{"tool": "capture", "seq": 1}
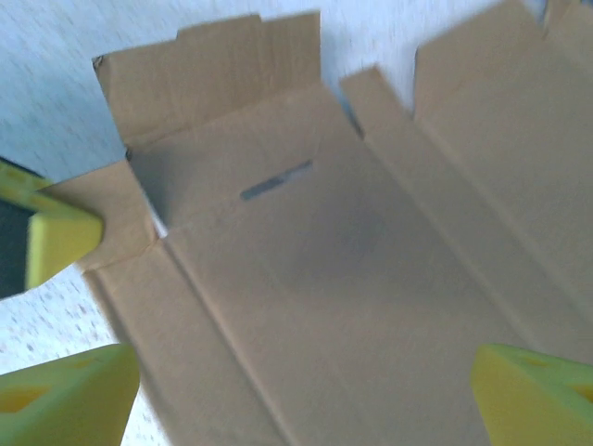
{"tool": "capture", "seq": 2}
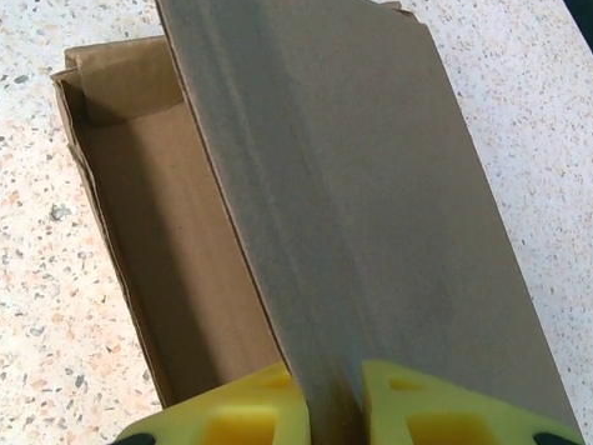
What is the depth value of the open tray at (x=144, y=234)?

222 millimeters

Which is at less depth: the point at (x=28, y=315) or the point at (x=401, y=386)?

the point at (x=401, y=386)

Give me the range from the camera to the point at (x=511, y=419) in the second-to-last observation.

77 millimeters

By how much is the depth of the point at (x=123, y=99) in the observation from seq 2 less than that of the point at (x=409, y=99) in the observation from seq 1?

100 millimeters

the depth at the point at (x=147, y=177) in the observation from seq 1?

222 millimeters

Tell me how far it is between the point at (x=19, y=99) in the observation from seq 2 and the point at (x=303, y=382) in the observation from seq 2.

209 millimeters

